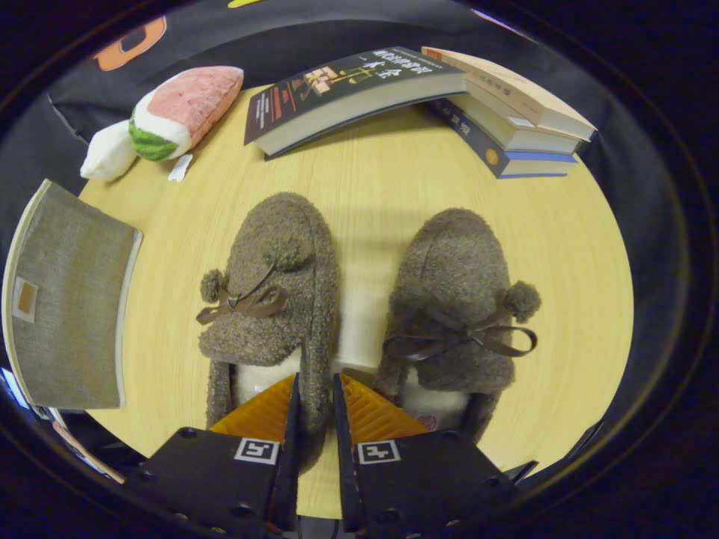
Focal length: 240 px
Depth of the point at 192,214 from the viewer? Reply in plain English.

I'd estimate 22.3 cm.

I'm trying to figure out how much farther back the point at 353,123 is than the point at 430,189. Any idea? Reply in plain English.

It's 4.2 cm farther away.

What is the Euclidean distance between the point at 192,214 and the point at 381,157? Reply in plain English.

23.1 cm

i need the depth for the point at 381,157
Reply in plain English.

24.6 cm.

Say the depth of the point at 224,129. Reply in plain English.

It's roughly 28.4 cm from the lens.

